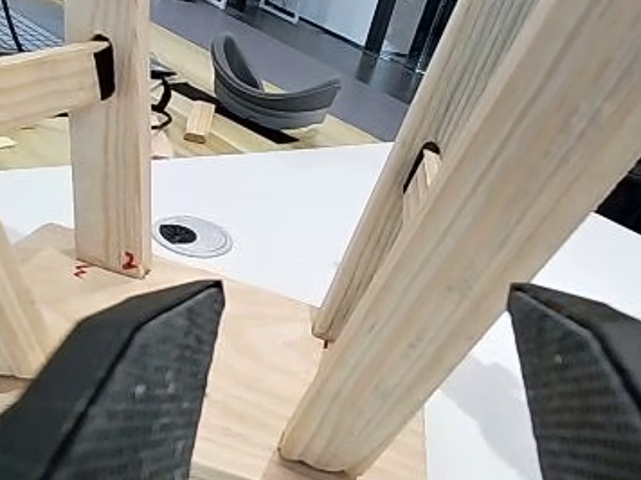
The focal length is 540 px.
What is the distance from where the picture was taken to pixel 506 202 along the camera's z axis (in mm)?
126

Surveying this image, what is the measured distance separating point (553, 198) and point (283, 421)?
16.5cm

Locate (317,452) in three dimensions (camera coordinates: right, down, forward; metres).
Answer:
(-0.001, 0.085, 0.214)

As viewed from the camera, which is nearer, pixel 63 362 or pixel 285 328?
pixel 63 362

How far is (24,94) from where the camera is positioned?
21.0 centimetres

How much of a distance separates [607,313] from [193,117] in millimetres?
643

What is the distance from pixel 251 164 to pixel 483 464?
0.401 m

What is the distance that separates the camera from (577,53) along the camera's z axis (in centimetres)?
10.9

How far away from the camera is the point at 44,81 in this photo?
0.218 m

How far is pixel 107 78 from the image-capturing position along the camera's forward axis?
253 millimetres

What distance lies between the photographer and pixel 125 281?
302mm

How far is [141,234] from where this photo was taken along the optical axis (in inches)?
11.66

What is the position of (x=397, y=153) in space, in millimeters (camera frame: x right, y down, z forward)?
(35, -39, 247)

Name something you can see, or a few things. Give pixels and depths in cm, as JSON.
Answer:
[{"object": "short wooden crossbar", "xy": [18, 90], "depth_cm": 20.7}]

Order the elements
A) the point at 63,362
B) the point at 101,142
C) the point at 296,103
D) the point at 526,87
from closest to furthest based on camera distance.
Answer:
the point at 63,362, the point at 526,87, the point at 101,142, the point at 296,103

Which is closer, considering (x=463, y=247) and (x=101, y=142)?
(x=463, y=247)

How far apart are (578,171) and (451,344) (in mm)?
65

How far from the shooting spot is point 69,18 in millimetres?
249
